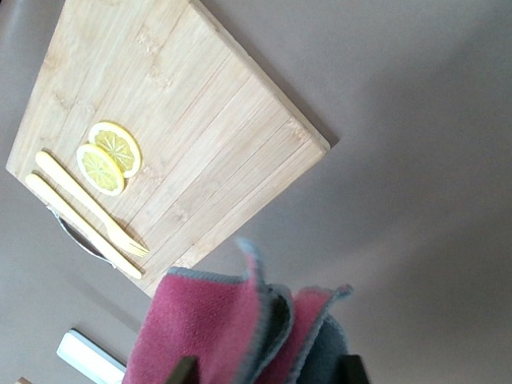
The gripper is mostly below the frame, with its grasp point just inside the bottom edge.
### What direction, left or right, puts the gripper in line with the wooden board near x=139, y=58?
left

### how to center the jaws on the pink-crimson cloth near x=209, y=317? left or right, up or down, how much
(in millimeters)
26 mm to the left, 21 mm up

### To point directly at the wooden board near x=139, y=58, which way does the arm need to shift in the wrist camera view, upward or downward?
up

